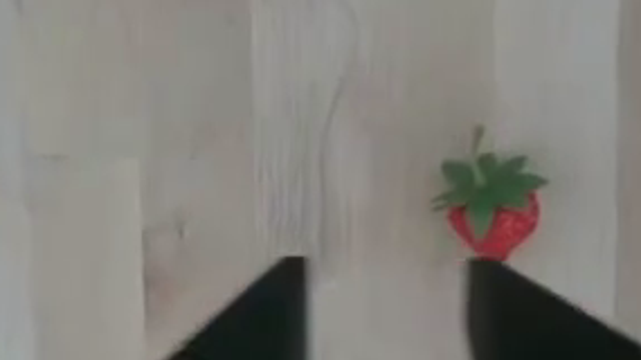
Operator: What distance is pixel (417, 345) from the camera at in inches?
Robot: 11.5 inches
Operator: Estimate the distance between the camera and pixel (201, 129). Answer in inches.
Robot: 11.6 inches
Operator: Estimate depth: pixel (509, 43). Answer in inches.
Robot: 11.0 inches
Operator: Determine the distance from pixel (201, 129) to pixel (509, 43). Answer in inches.
Robot: 5.0 inches
Operator: I'd like the distance from the camera to pixel (606, 219). Answer in inches.
Robot: 11.0 inches
Operator: At what distance from the camera does pixel (338, 122) appear in inches?
Robot: 11.4 inches
